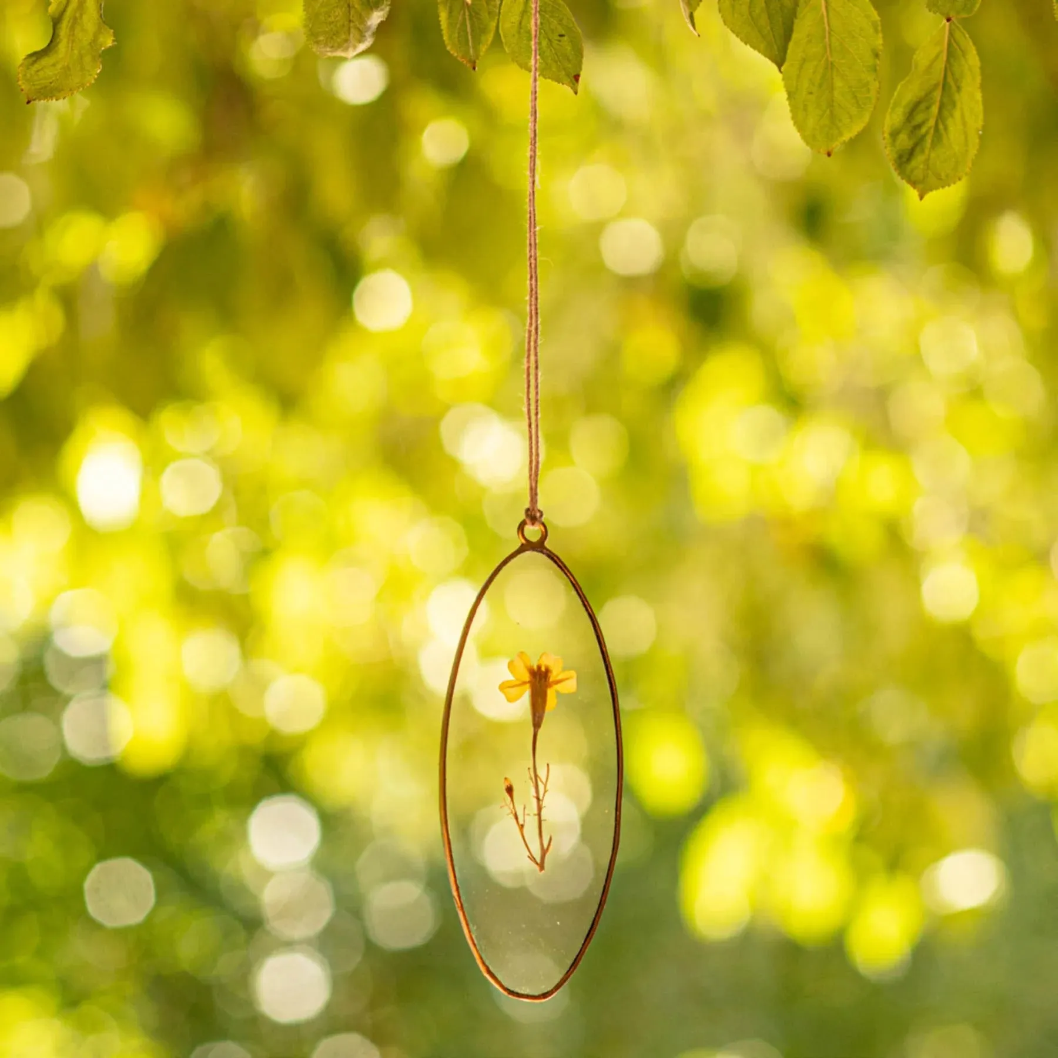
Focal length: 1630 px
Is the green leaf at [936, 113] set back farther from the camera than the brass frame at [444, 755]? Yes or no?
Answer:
no
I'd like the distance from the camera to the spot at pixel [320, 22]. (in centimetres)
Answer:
The spot at pixel [320, 22] is at a depth of 39.0 centimetres.
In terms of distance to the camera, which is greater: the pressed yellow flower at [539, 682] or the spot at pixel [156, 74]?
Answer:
Seen from the camera, of the pressed yellow flower at [539, 682] and the spot at pixel [156, 74] the further one is the spot at pixel [156, 74].
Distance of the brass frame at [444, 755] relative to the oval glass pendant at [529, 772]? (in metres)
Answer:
The actual distance between the oval glass pendant at [529, 772] and the brass frame at [444, 755] is close to 0.024 metres.
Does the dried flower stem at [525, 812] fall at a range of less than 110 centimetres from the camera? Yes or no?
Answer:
yes
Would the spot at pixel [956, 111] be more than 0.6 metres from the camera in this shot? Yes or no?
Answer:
no
